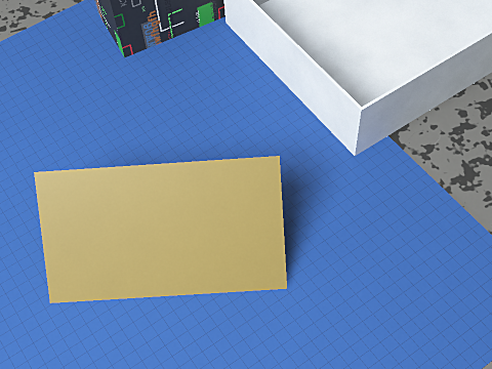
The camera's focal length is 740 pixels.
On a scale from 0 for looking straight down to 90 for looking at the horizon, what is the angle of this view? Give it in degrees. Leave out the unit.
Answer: 33
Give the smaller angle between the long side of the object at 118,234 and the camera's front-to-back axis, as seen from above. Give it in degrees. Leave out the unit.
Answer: 89
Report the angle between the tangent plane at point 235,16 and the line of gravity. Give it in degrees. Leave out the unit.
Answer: 0
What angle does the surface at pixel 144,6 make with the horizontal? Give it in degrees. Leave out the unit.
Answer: 90
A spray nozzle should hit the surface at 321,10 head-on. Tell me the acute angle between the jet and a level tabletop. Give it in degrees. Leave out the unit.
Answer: 90
